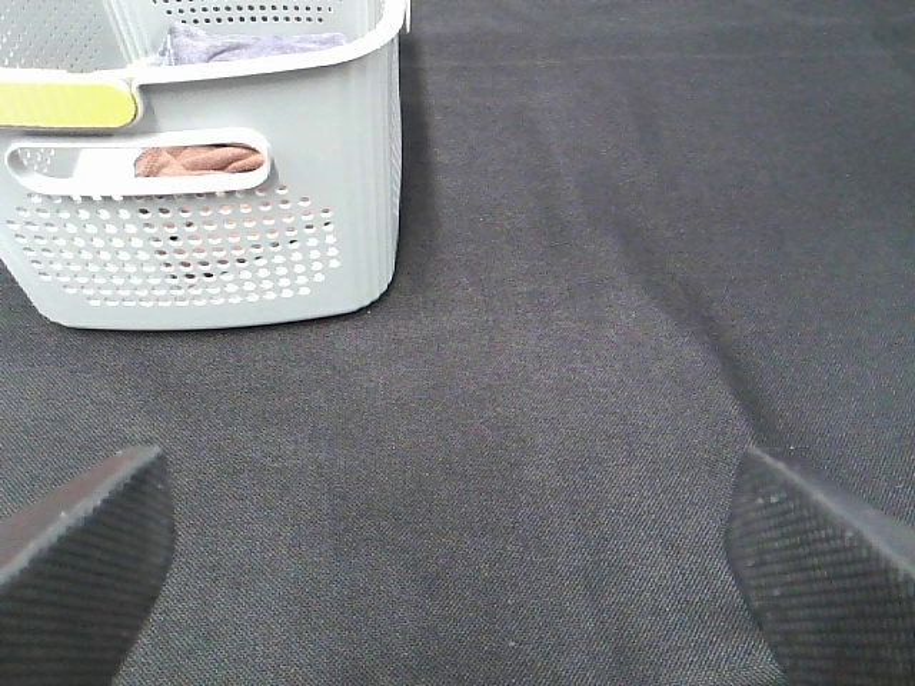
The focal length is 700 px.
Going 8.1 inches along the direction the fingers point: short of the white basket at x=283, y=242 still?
yes
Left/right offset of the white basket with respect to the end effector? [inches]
left: 3.6 inches
